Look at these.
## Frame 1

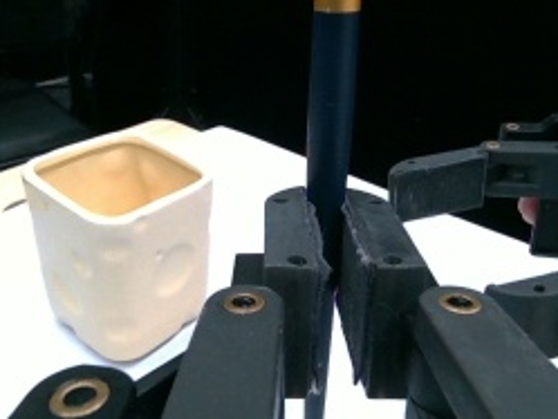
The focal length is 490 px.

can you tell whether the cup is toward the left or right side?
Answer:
left
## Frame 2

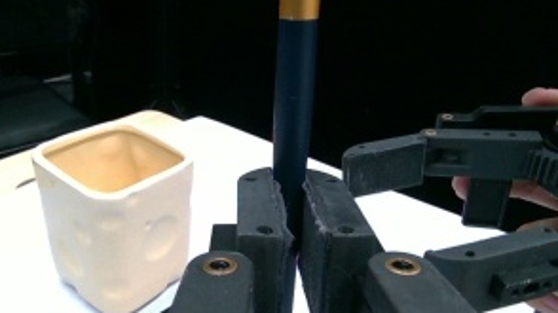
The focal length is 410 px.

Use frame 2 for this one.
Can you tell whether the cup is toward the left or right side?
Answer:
left
